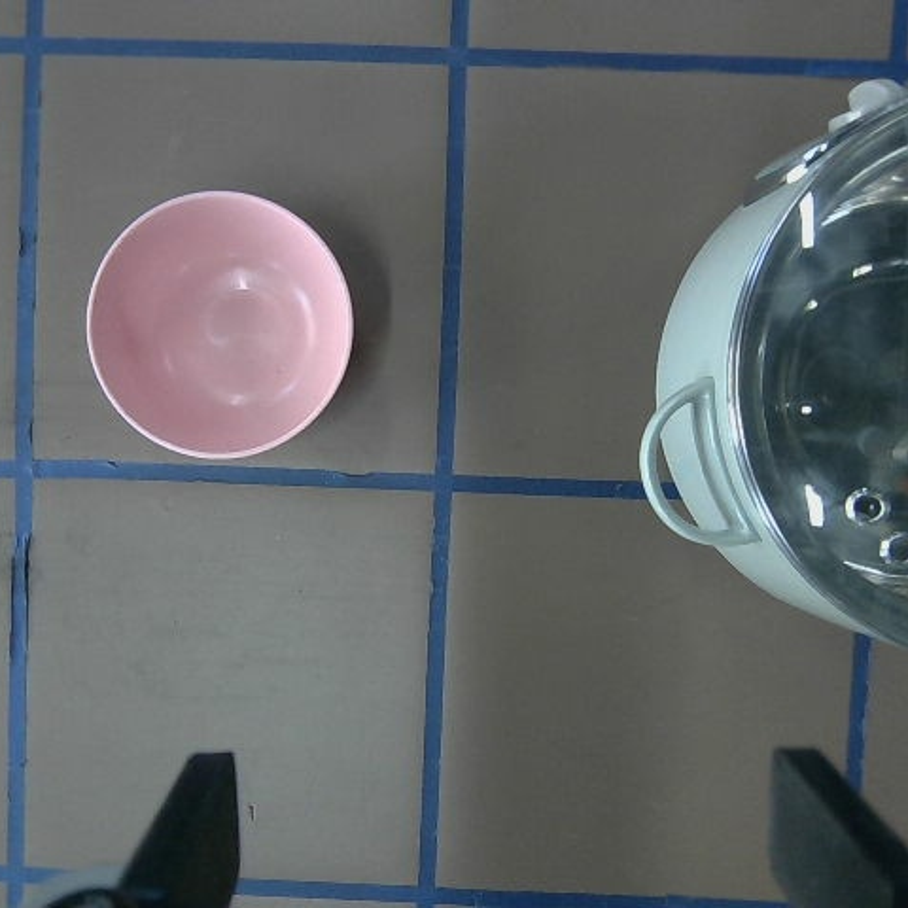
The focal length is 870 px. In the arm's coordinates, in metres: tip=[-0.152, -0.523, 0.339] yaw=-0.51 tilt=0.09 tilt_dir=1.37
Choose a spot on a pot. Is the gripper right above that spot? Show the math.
Pot: pixel (838, 426)
Going straight down, the gripper lands at: (469, 546)
Error right in the picture ≈ 0.186 m
Error up in the picture ≈ 0.066 m
Picture right, in the arm's axes = (cos(yaw), sin(yaw)) = (cos(-0.51), sin(-0.51)) = (0.873, -0.488)
Picture up, in the arm's axes = (-sin(yaw), cos(yaw)) = (0.488, 0.873)
Move = error right × picture right + error up × picture up = 0.186 × (0.873, -0.488) + 0.066 × (0.488, 0.873) = (0.195, -0.033) m
Target = tip + move = (-0.152, -0.523) + (0.195, -0.033) = (0.043, -0.556) m
Length of the move = √(0.195² + (-0.033)²) = 0.198 m
Lined up (within 0.02 m)? 0.198 ≥ 0.02, so no
